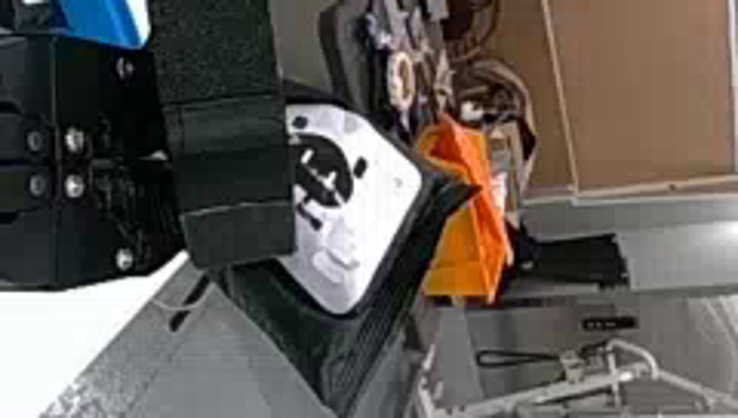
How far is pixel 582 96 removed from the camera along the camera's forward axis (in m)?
3.259

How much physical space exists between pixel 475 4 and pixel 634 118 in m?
1.059

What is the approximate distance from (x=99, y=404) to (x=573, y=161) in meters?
2.563

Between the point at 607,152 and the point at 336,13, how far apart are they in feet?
8.449

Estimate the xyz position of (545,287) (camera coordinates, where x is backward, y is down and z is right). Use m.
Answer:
(-4.847, 0.567, 1.290)

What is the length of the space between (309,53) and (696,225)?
376.4 centimetres

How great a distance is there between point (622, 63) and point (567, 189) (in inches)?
28.83

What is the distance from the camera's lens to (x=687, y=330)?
461.6 cm

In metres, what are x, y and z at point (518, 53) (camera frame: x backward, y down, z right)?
(-3.223, -0.772, 0.739)

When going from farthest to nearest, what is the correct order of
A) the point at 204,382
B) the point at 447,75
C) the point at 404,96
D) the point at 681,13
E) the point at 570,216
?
the point at 570,216 → the point at 681,13 → the point at 204,382 → the point at 447,75 → the point at 404,96

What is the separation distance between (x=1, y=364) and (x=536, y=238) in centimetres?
495.8

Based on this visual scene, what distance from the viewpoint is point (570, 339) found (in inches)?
187.75

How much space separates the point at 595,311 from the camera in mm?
4733

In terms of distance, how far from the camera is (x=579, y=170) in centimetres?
345.2

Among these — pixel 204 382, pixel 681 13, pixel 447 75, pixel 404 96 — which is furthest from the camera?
pixel 681 13

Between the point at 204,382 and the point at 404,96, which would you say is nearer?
the point at 404,96

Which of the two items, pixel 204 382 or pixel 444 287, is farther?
pixel 204 382

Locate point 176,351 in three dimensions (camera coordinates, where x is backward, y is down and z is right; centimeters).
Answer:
(-191.2, 38.9, -52.5)

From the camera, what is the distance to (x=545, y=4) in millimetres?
3092

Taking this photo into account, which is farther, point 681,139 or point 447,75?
point 681,139

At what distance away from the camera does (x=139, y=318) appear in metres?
1.796

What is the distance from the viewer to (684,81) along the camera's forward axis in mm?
3125

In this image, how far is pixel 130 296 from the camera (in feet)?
2.029
